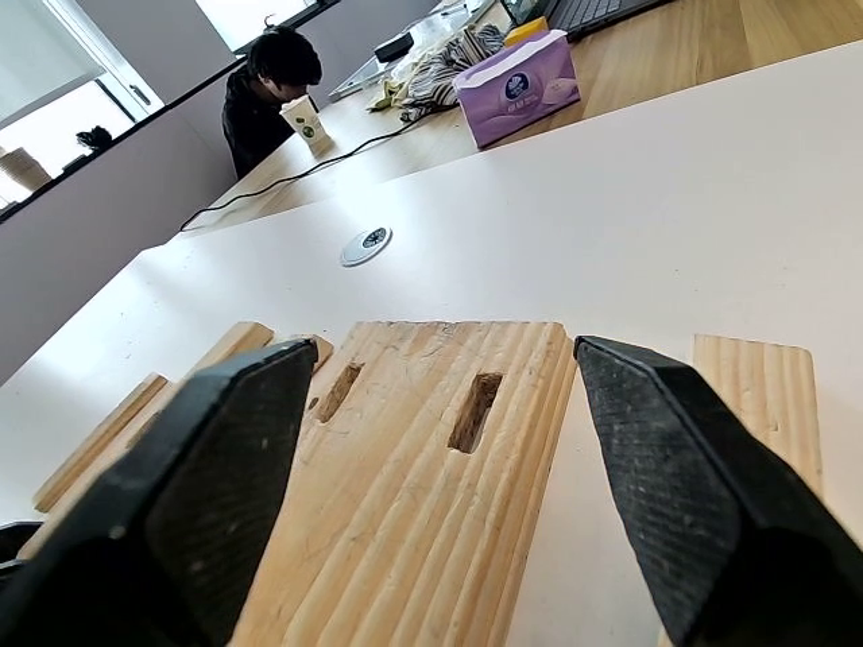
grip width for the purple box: 8.1 centimeters
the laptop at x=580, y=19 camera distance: 57.1 centimeters
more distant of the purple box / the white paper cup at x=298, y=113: The white paper cup
